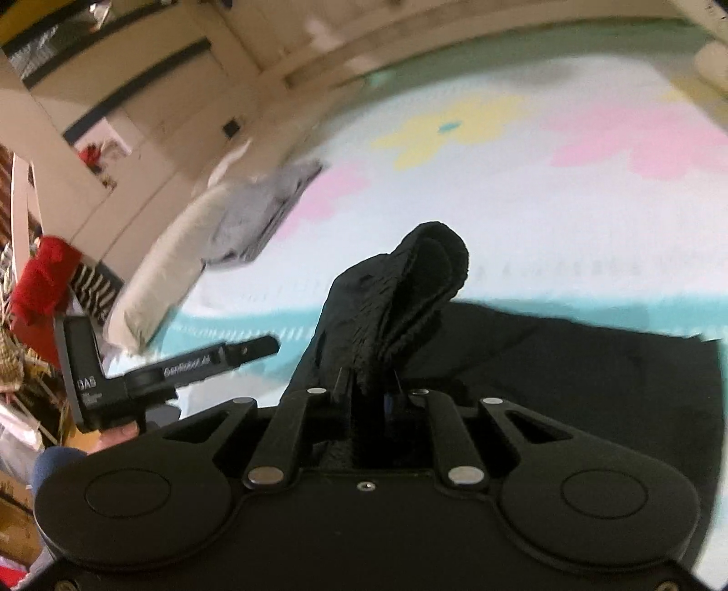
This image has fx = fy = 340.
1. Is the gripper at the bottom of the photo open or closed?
The gripper is closed on a fold of dark fabric.
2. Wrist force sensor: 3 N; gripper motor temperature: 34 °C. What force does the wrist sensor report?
The wrist force sensor reports 3 N.
3. how far away is the pale pillow at 155,282 from the garment at 569,364
Give it in cm. Number only.
81
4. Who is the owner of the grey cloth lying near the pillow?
The photo cannot show that.
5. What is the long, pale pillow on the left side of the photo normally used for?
It is normally used to support a person's head or body while resting.
6. Determine whether pixel 595,84 is positioned at a distance of less than 90 cm from the camera. (Y/N)
Y
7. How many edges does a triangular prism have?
Nine edges.
